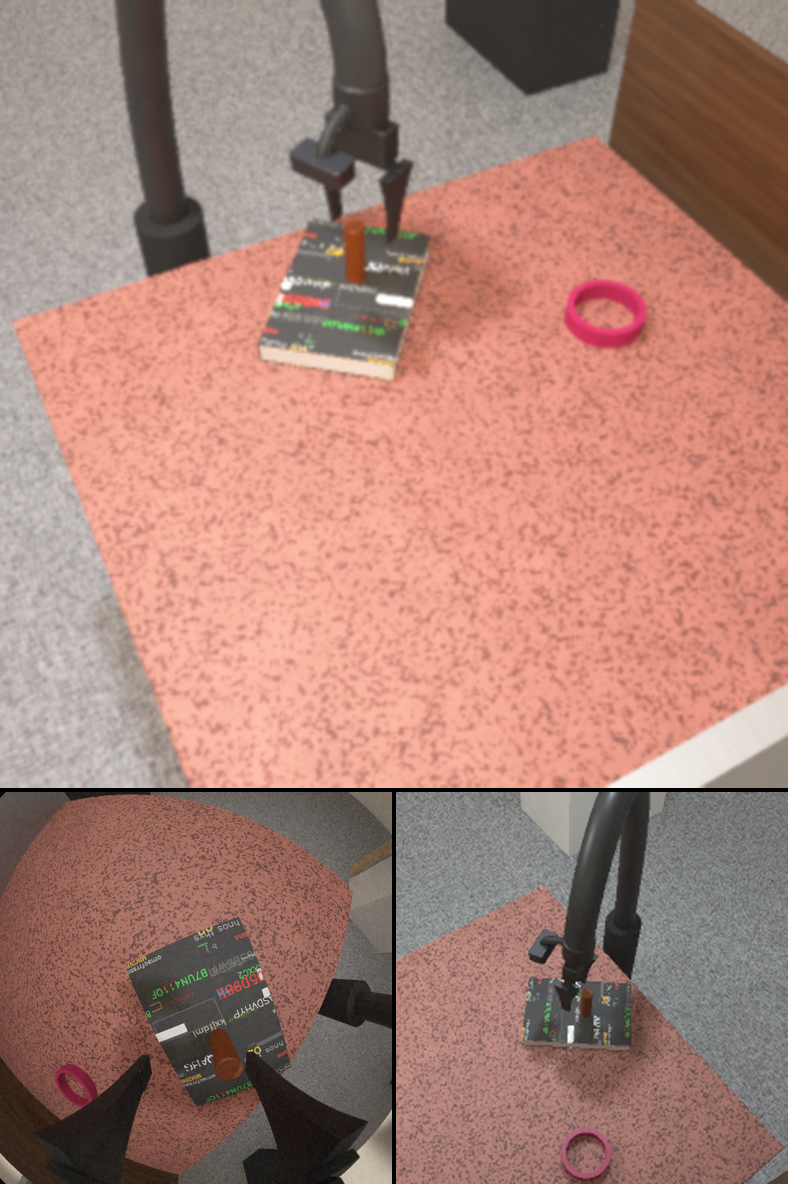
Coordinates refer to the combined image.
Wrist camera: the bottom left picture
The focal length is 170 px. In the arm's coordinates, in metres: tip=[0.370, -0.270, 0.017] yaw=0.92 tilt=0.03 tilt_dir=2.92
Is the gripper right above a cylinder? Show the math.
Cylinder: pixel (225, 1056)
Spot straight below the gripper: (197, 1025)
Error right in the image ≈ 0.023 m
Error up in the image ≈ -0.006 m
Image right, in the arm's axes = (cos(yaw), sin(yaw)) = (cos(0.92), sin(0.92)) = (0.606, 0.796)
Image up, in the arm's axes = (-sin(yaw), cos(yaw)) = (-0.796, 0.606)
Move = error right × image right + error up × image up = 0.023 × (0.606, 0.796) + (-0.006) × (-0.796, 0.606) = (0.019, 0.015) m
Target = tip + move = (0.370, -0.270) + (0.019, 0.015) = (0.389, -0.255) m
Length of the move = √(0.019² + 0.015²) = 0.024 m
Lined up (within 0.02 m)? 0.024 ≥ 0.02, so no
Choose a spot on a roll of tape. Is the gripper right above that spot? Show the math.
Roll of tape: pixel (82, 1078)
Spot straight below the gripper: (197, 1025)
Error right in the image ≈ -0.211 m
Error up in the image ≈ -0.111 m
Image right, in the arm's axes = (cos(yaw), sin(yaw)) = (cos(0.92), sin(0.92)) = (0.606, 0.796)
Image up, in the arm's axes = (-sin(yaw), cos(yaw)) = (-0.796, 0.606)
Move = error right × image right + error up × image up = -0.211 × (0.606, 0.796) + (-0.111) × (-0.796, 0.606) = (-0.040, -0.235) m
Target = tip + move = (0.370, -0.270) + (-0.040, -0.235) = (0.330, -0.505) m
Length of the move = √((-0.040)² + (-0.235)²) = 0.238 m
Lined up (within 0.02 m)? 0.238 ≥ 0.02, so no
